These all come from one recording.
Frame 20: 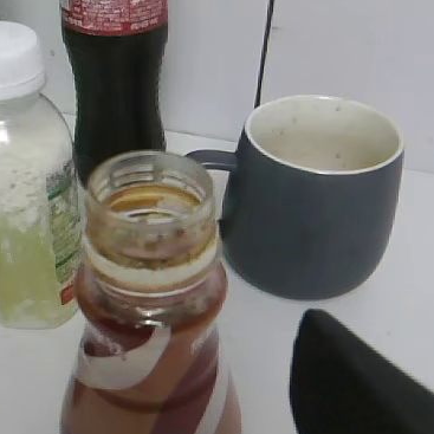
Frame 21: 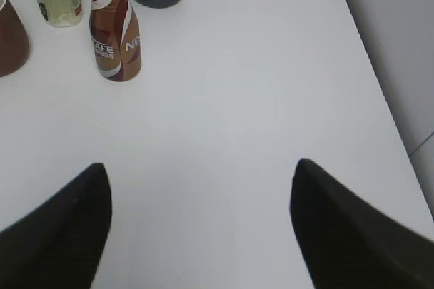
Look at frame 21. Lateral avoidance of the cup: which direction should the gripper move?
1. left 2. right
2
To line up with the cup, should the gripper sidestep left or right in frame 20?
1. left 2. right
2
